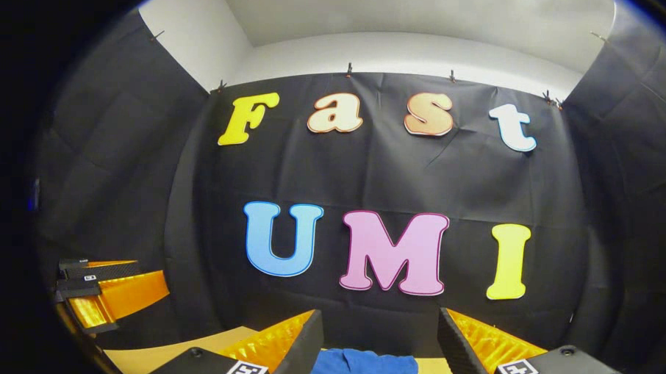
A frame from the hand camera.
<question>Next: depth of the point at 234,144 minus depth of the point at 406,204.
A: 29.0 cm B: 8.8 cm C: 16.0 cm D: 4.8 cm</question>
<answer>A</answer>
<question>Next: depth of the point at 367,53 minus depth of the point at 351,103.
A: 46.5 cm B: 13.9 cm C: 25.4 cm</question>
<answer>C</answer>
<question>Next: depth of the point at 572,150 minus depth of the point at 575,237.
A: 6.4 cm B: 3.5 cm C: 11.7 cm D: 21.5 cm</question>
<answer>C</answer>
<question>Estimate the camera's range to the point at 348,158.
A: 47.0 cm B: 175.5 cm C: 90.8 cm</question>
<answer>C</answer>
<question>Determine the distance from the point at 348,158 to the point at 572,150.
A: 307.2 cm B: 178.9 cm C: 527.5 cm D: 104.2 cm</question>
<answer>D</answer>
<question>What distance is there between the point at 367,53 and the point at 406,204?
A: 119.1 cm B: 279.0 cm C: 182.2 cm</question>
<answer>A</answer>
